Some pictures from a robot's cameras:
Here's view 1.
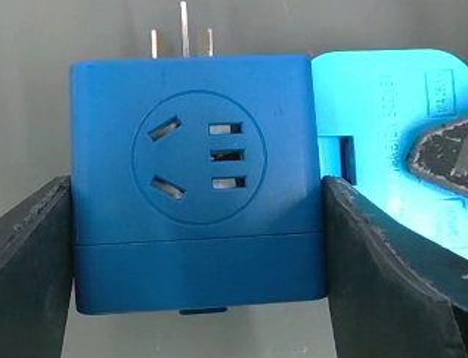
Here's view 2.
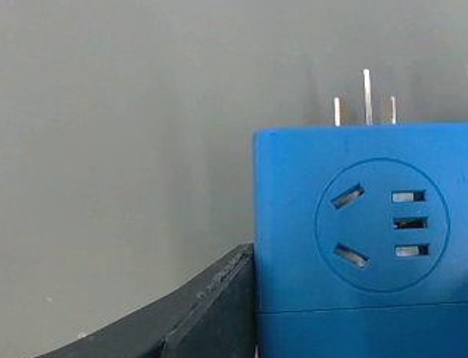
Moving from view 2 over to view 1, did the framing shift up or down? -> down
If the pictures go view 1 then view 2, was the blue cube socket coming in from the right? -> no
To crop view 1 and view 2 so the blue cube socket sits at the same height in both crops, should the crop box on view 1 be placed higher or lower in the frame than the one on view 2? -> higher
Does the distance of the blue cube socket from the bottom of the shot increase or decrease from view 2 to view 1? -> increase
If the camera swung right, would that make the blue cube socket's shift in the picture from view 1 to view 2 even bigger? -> no
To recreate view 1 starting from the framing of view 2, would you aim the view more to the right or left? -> right
